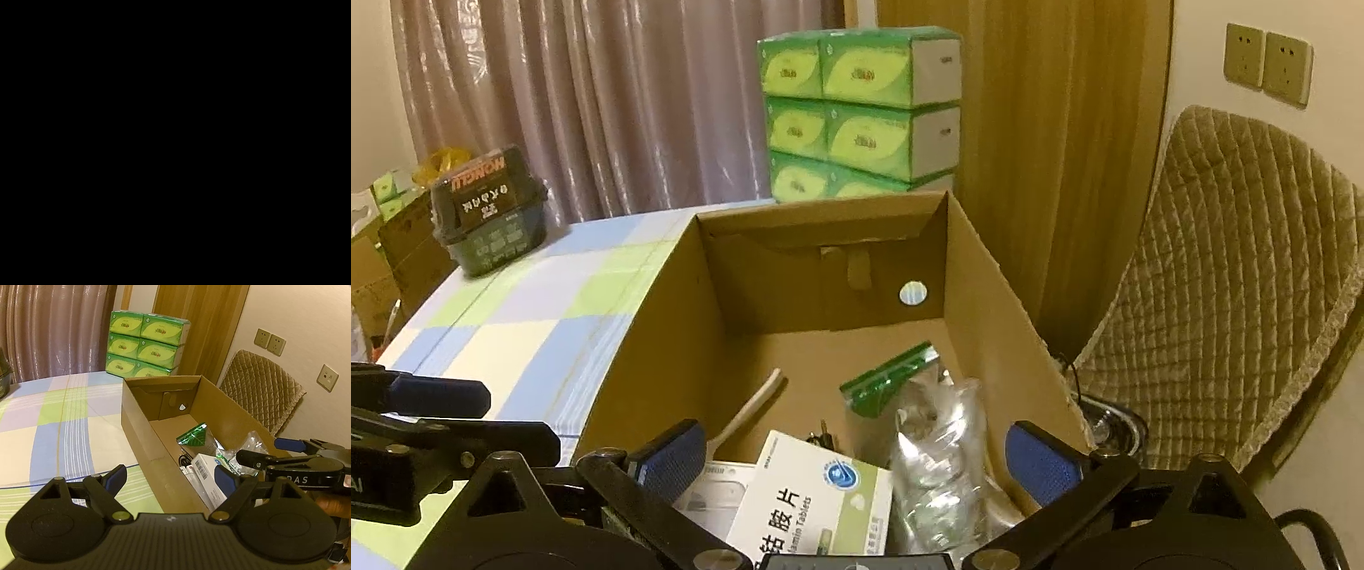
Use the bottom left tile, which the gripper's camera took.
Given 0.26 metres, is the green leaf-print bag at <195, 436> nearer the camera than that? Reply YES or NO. NO
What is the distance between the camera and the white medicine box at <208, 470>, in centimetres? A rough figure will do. 25 centimetres
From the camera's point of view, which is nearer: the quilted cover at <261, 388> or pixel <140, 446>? pixel <140, 446>
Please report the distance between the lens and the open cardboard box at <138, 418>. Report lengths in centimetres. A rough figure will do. 28 centimetres
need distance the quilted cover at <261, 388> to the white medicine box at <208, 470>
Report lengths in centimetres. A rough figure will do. 62 centimetres
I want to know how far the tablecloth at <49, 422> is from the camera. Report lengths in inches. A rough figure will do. 14 inches
